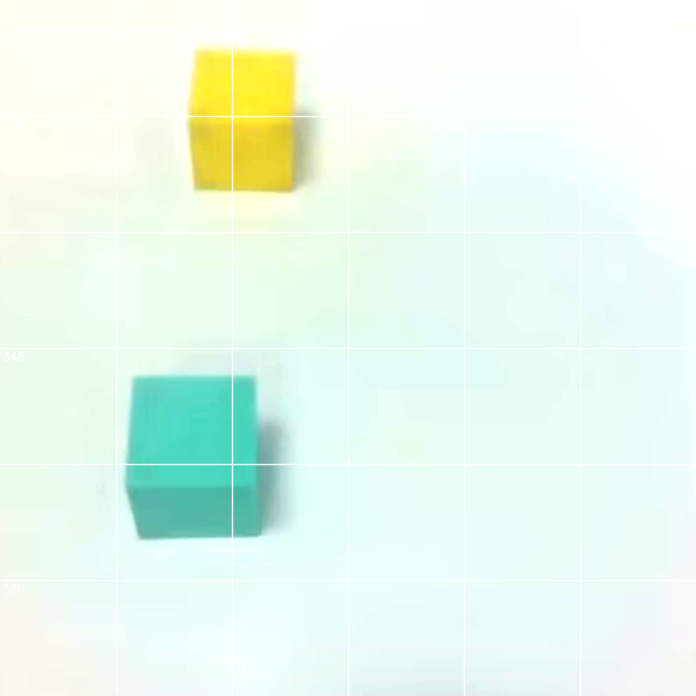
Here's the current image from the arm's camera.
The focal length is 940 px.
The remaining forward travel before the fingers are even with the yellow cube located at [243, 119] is 32.7 centimetres.
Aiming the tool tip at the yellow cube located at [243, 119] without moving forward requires 2.6 centimetres to the left and 1.5 centimetres up.
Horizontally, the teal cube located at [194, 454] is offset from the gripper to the left.
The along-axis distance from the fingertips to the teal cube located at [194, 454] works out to 20.1 centimetres.
